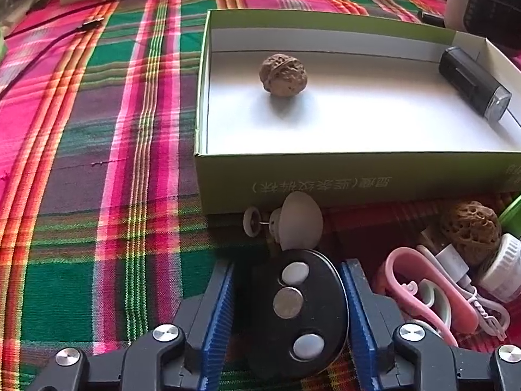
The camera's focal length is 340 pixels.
(1) Can I get the width of the walnut seen at x=283, y=74? Measure in cm.
Solution: 2.7 cm
(2) So how far away from us is the black light seen at x=475, y=83 in this picture? Measure in cm.
Solution: 21.1 cm
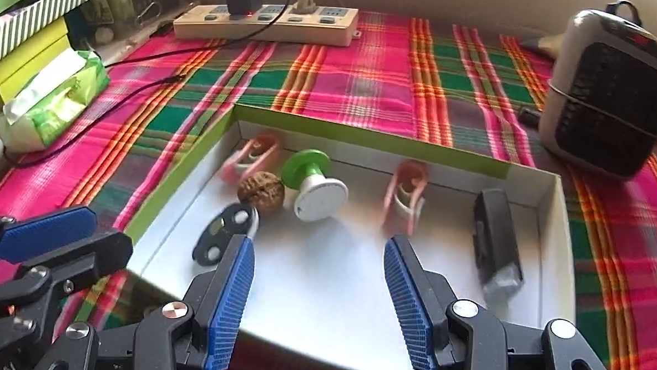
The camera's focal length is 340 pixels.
(3) Can I get the width of the brown walnut seen at x=262, y=192? Measure in cm.
Solution: 2.6 cm
(4) So how far away from us is the brown walnut seen at x=262, y=192 in this picture? Measure in cm.
Solution: 20.3 cm
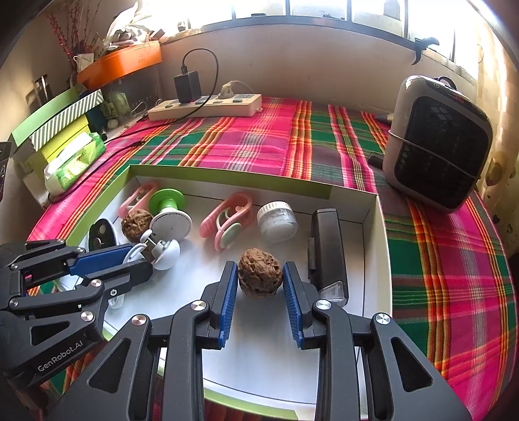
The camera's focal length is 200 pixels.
(5) Can I get the width of the white jar seen at x=277, y=221? Measure in cm.
Solution: 2.6 cm
(6) So how far away from us is the brown walnut seen at x=259, y=275 in this picture? Measure in cm.
Solution: 10.7 cm
